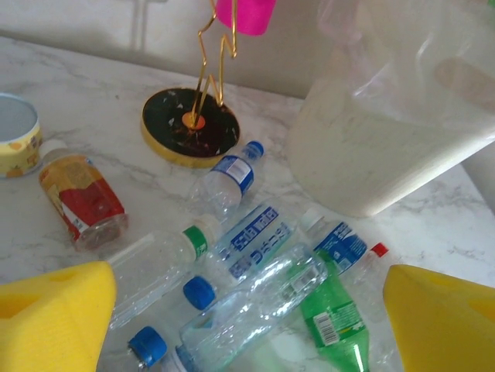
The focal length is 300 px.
### Is the green bottle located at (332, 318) currently to the left of your hand?
A: No
B: Yes
A

### With the gripper held still, toward which side of the image should the ridged white cap located at (52, 145) be moved to come in line with it?
A: right
B: left
A

### On screen, is the green bottle positioned down or up compared with the blue label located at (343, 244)?
A: up
B: down
B

### Is the gripper horizontally offset to the right of the blue label?
A: Yes
B: No
B

### As seen in the frame, should the ridged white cap located at (52, 145) be carried up or down to reach the blue label?
A: down
B: up
A

### Is a 10 centimetres forward movement of the gripper going to undershoot the ridged white cap located at (52, 145) with the fingertips?
A: Yes
B: No
A

